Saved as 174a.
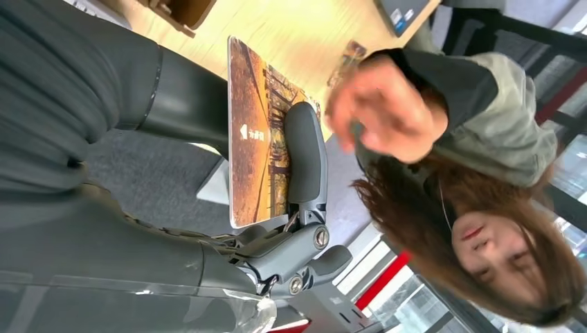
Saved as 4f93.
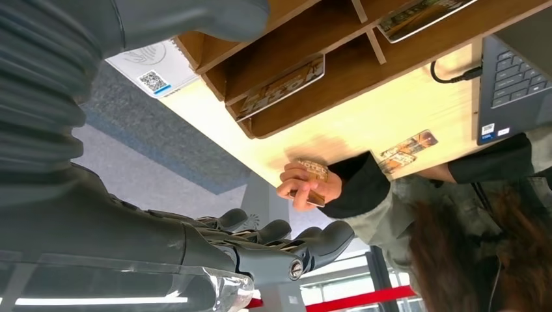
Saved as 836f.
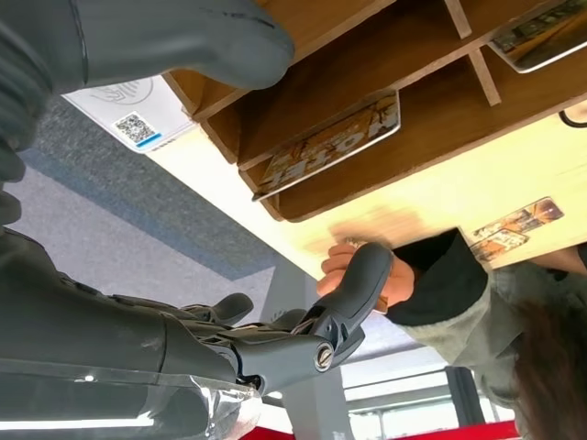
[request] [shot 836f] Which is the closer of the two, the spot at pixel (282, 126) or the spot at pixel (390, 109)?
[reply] spot at pixel (390, 109)
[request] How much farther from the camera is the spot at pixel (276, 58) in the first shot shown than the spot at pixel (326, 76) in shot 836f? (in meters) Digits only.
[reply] 0.316
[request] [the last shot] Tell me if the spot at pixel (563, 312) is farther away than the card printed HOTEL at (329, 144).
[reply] yes
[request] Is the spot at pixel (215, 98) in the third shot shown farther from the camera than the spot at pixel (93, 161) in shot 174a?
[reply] no
